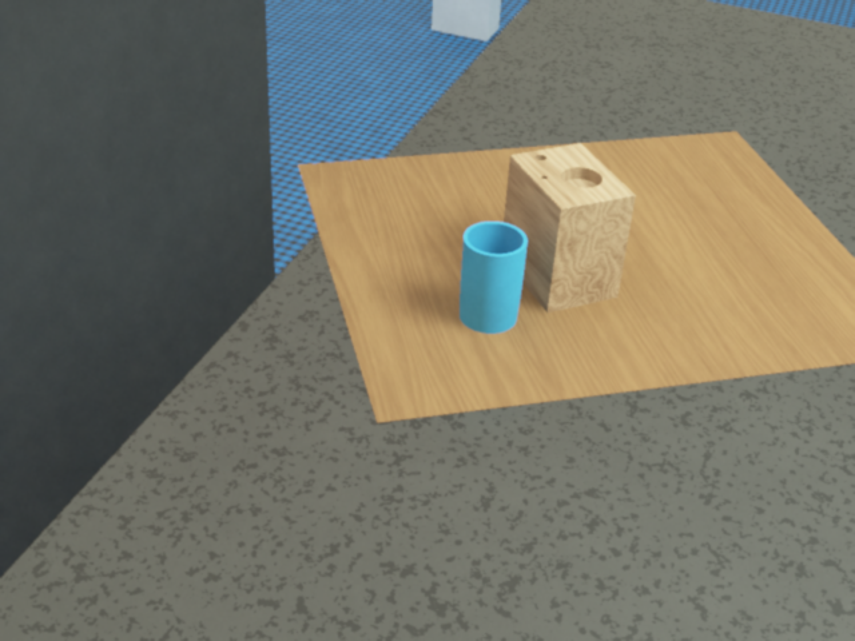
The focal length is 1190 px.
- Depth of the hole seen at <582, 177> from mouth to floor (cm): 0.8 centimetres
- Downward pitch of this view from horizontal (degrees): 37 deg
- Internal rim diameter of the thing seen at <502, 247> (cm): 3.4 centimetres
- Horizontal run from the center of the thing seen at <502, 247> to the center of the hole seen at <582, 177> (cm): 6.9 centimetres
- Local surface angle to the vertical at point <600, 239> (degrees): 0 deg
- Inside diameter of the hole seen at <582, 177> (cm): 2.5 centimetres
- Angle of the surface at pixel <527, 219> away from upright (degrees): 0 deg
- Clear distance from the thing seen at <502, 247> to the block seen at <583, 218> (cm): 1.8 centimetres
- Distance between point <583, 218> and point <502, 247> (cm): 5.2 centimetres
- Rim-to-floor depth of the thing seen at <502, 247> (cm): 5.3 centimetres
